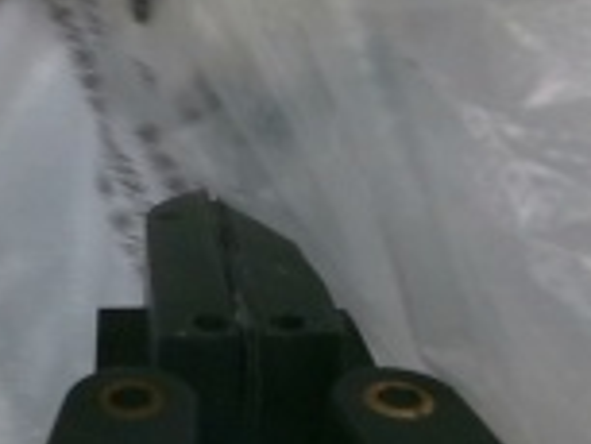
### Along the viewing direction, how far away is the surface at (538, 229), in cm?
It's about 14.6 centimetres away.

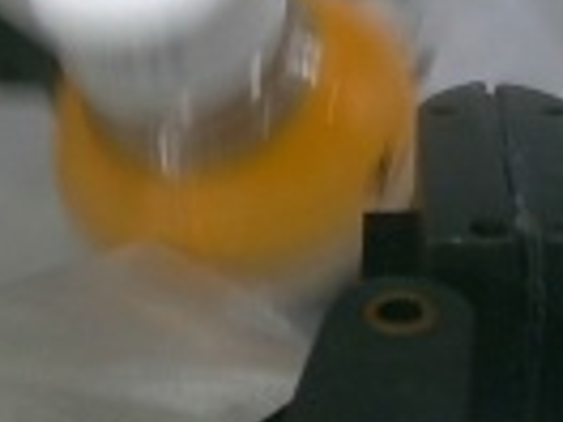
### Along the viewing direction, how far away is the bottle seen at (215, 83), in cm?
It's about 14.6 centimetres away.

